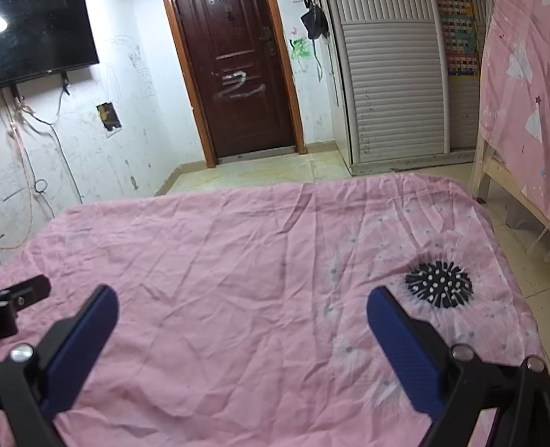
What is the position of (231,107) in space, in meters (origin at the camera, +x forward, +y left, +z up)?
(2.506, 0.369, 1.009)

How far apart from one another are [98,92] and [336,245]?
6.291 ft

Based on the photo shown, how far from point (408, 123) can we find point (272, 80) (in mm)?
1210

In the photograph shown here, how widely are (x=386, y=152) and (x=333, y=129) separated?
2.045 feet

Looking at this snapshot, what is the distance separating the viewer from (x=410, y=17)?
1.471 metres

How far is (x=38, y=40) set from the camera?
2.986 ft

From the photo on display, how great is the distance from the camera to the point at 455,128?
6.160ft

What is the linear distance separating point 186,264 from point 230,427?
160 mm

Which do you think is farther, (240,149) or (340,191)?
(240,149)

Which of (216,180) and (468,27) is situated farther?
(216,180)

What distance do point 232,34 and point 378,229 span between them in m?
2.547

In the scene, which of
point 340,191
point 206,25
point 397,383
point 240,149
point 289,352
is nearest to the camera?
point 397,383

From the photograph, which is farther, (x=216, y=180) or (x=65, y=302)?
(x=216, y=180)

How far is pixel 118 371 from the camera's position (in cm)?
16.5

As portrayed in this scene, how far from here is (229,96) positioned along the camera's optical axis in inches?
96.51

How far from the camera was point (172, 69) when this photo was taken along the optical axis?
225.9 centimetres

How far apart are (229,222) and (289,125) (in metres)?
2.436

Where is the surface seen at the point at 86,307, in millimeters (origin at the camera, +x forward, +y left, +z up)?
(83, 61, -29)

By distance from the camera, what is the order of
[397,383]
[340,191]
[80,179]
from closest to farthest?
[397,383], [340,191], [80,179]

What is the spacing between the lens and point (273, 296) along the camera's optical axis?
0.704 feet

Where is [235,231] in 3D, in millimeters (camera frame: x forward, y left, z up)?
(295, 38, -8)

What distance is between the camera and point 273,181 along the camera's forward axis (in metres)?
2.240

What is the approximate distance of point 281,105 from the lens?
2497mm
